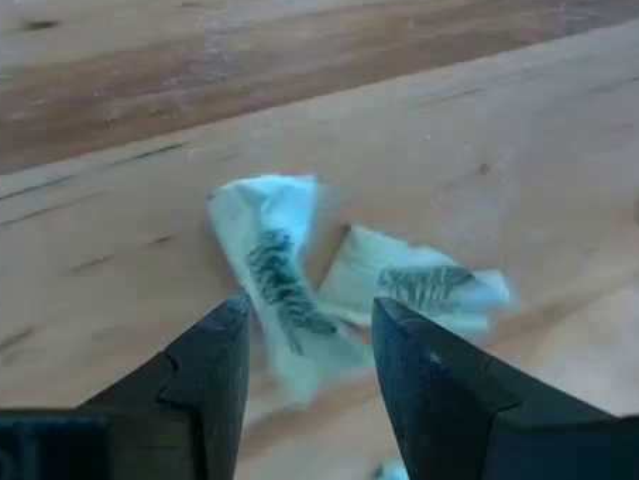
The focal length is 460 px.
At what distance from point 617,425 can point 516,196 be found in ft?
0.361

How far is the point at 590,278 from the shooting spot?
176 millimetres

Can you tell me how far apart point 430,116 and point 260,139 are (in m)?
0.047

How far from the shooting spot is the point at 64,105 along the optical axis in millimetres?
87

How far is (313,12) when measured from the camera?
3.96 inches

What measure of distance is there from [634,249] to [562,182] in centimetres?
5.3

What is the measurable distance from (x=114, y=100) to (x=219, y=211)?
1.28 inches

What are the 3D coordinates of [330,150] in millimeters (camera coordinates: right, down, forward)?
(2, -22, 115)

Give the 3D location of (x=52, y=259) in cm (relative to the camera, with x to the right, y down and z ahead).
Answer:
(-6.0, 0.4, 9.6)

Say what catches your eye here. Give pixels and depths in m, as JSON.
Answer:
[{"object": "crumpled green-and-white paper sweetener packet", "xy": [275, 271], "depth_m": 0.113}]

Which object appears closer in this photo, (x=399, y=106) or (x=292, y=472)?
(x=399, y=106)

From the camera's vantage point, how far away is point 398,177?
12.6 cm

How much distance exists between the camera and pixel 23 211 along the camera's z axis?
9.1cm

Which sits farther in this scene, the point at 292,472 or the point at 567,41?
the point at 292,472

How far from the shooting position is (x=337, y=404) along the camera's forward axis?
0.148 metres

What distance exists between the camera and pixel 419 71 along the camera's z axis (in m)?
0.116

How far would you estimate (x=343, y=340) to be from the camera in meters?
0.126

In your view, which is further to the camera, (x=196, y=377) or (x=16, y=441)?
(x=196, y=377)
